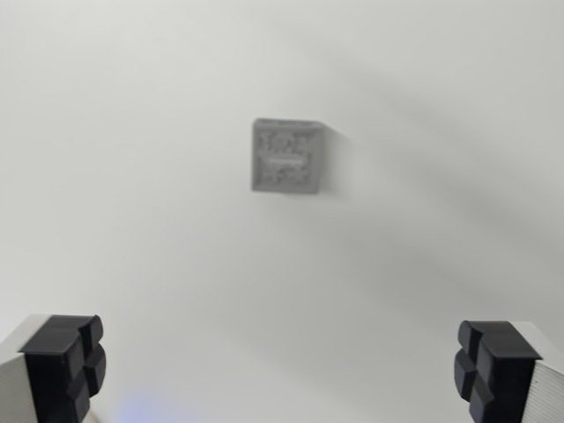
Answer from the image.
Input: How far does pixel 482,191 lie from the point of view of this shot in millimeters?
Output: ~406 mm
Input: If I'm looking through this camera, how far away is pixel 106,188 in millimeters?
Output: ~405 mm
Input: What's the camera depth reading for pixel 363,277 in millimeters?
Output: ~429 mm
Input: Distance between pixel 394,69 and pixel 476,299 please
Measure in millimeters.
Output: ~231 mm
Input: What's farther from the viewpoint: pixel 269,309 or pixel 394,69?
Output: pixel 269,309
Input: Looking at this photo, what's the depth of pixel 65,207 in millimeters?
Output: ~409 mm
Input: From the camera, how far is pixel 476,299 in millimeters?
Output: ~433 mm
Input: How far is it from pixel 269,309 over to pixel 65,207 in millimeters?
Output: ~211 mm
